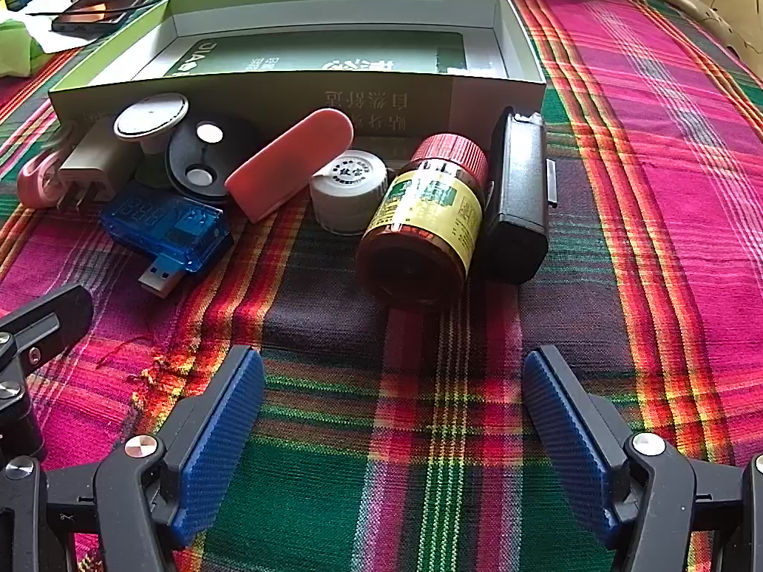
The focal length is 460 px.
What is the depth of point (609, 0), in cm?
38.6
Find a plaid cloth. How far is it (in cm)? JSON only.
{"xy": [726, 223], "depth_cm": 16.2}
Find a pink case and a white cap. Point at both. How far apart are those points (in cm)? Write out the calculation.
Pink case: at (290, 164), depth ≈ 15.0 cm
White cap: at (349, 191), depth ≈ 14.8 cm
Offset in the image plane ≈ 2.3 cm
Depth offset = 15.0 - 14.8 = 0.2 cm
Straight-line distance = √(offset in the image plane² + depth offset²) = √(2.3² + 0.2²) = 2.3 cm
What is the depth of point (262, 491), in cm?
9.9
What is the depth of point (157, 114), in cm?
16.4
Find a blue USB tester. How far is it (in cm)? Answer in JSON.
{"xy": [169, 227], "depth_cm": 14.5}
